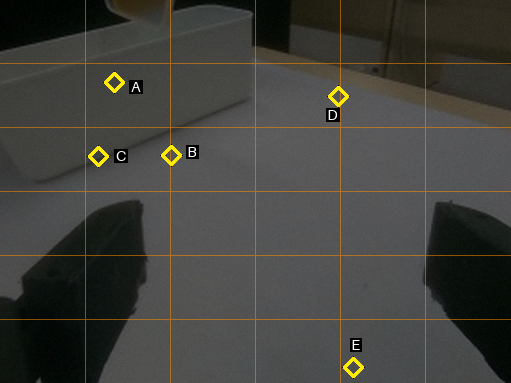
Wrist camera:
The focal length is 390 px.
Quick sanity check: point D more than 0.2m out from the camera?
Yes
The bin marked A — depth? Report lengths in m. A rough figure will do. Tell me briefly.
Somewhere near 0.33m.
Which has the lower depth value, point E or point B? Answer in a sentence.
It's point E.
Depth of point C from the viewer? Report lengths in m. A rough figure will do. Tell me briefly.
Estimated at 0.35m.
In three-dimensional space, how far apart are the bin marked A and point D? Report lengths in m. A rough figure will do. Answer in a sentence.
It comes to 0.25m.
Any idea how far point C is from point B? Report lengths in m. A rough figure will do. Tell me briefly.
Approximately 0.07m.
